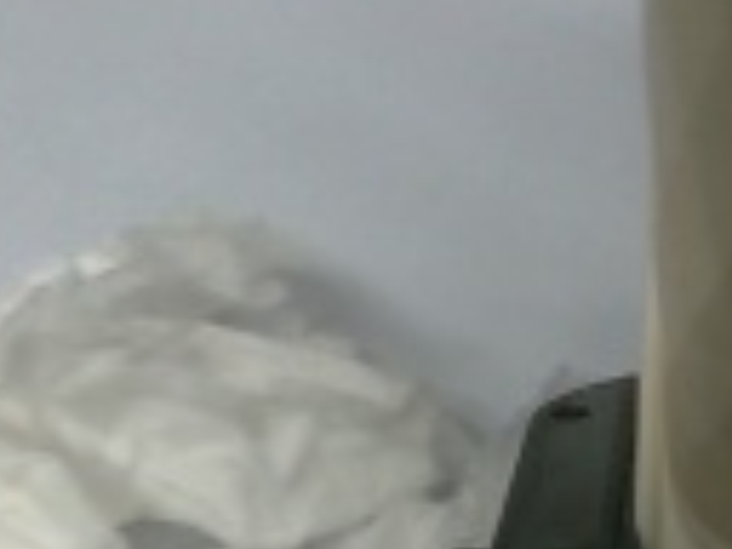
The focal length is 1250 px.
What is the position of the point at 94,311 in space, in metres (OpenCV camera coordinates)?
(-0.031, 0.005, 0.158)

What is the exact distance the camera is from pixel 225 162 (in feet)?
0.716

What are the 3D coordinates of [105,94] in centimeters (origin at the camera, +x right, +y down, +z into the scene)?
(-4.2, -2.9, 23.1)

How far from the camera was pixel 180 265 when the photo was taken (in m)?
0.162

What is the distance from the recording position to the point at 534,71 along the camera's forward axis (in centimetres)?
21.8

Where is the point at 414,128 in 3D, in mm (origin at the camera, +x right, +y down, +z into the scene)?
(9, -24, 216)

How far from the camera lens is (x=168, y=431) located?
159 millimetres

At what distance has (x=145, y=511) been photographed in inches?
6.27

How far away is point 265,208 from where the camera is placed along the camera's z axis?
0.212 metres

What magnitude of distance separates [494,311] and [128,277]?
57 mm

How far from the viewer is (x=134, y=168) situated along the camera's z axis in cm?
22.1

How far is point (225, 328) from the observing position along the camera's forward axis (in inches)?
6.10

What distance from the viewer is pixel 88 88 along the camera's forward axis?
232 mm
